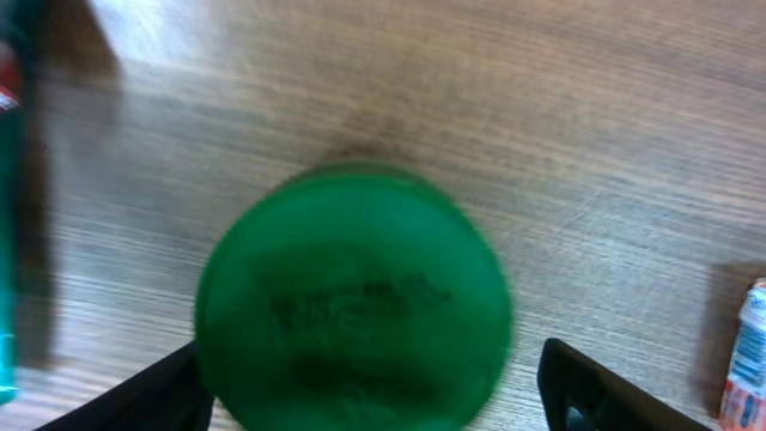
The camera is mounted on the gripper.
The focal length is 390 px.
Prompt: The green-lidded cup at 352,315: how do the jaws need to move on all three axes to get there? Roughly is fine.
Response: Travel 0 centimetres left, 2 centimetres up and 1 centimetre back.

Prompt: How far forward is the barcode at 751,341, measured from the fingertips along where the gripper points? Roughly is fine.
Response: Roughly 6 centimetres ahead of the tips.

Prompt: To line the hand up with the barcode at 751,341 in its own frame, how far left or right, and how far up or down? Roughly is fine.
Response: In the gripper's frame, pointing the fingers straight at the barcode at 751,341 calls for a shift of 16 centimetres right and 5 centimetres down.

